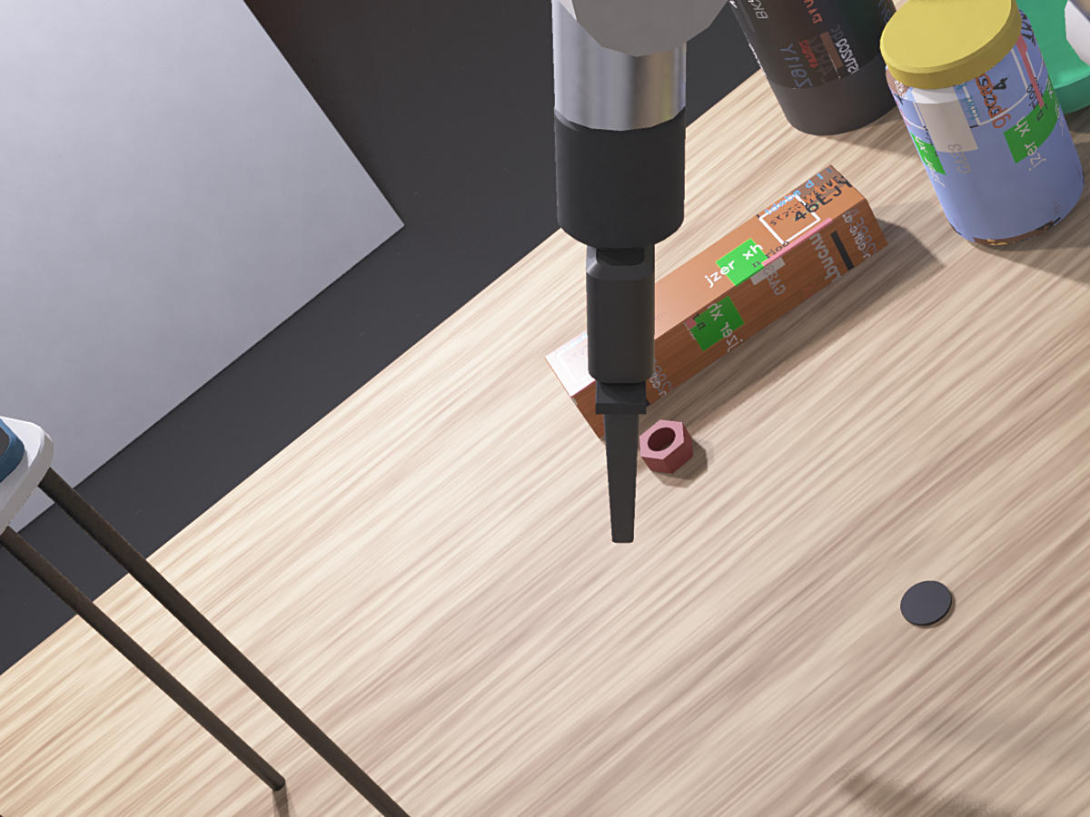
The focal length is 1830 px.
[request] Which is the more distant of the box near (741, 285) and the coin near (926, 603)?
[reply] The box.
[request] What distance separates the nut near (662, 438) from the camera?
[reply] The depth is 101.8 cm.
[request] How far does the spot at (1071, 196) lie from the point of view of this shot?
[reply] Somewhere near 98.3 cm.
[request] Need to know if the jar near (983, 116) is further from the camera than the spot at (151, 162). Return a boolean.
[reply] false
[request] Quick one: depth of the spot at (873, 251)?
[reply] I'd say 104.1 cm.
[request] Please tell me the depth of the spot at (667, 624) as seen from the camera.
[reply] The camera is 93.9 cm from the spot at (667, 624).
